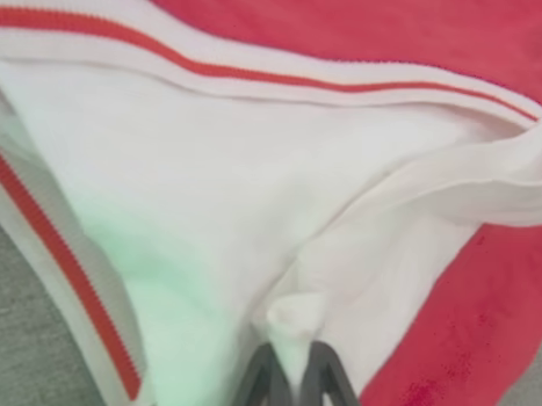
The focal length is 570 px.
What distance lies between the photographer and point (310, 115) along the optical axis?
17.6 centimetres

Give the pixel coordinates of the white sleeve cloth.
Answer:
(294, 309)

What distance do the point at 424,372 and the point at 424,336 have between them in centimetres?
1.2

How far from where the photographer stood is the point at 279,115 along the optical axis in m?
0.170

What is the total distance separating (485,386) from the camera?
0.633 ft

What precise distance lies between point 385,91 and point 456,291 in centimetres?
7.4

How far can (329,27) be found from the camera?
0.651 ft

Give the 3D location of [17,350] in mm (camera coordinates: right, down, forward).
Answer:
(-55, 32, 125)

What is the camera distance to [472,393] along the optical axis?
0.188m

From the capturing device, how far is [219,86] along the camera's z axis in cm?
16.2

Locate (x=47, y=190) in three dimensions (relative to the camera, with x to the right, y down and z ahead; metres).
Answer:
(-0.051, -0.003, 0.136)

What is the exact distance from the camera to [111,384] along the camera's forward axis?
130 mm

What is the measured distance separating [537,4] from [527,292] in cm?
13.4

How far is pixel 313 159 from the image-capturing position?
167 mm
